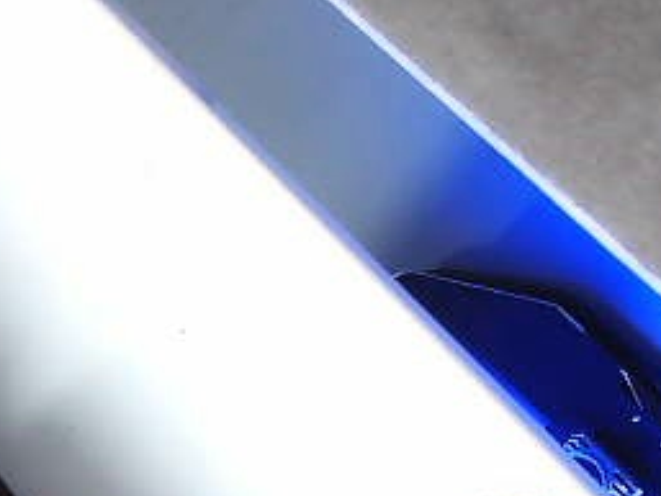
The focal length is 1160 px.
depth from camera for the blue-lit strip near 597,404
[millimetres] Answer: The distance from the camera to the blue-lit strip near 597,404 is 965 millimetres.
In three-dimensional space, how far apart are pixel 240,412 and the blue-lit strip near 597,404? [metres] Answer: The distance from pixel 240,412 to the blue-lit strip near 597,404 is 0.67 metres.
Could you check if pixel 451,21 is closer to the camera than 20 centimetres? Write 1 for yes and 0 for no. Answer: 0
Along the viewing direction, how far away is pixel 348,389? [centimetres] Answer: Seen from the camera, pixel 348,389 lies at a depth of 34 centimetres.
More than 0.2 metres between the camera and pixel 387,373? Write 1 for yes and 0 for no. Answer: 1
